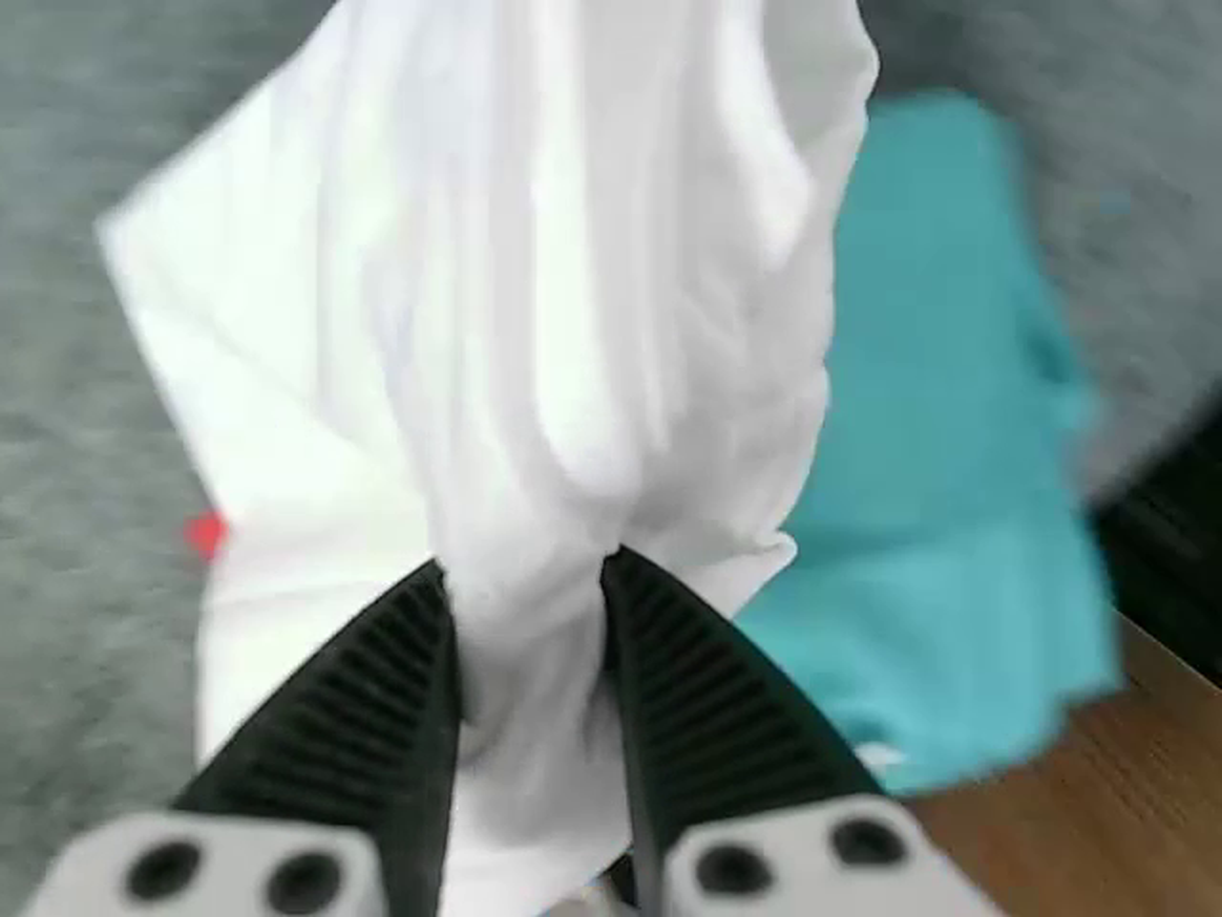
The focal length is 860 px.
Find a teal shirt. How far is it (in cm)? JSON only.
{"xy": [936, 440], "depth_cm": 18.1}
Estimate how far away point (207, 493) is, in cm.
25.6
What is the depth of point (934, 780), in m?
0.18
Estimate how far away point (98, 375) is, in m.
0.25
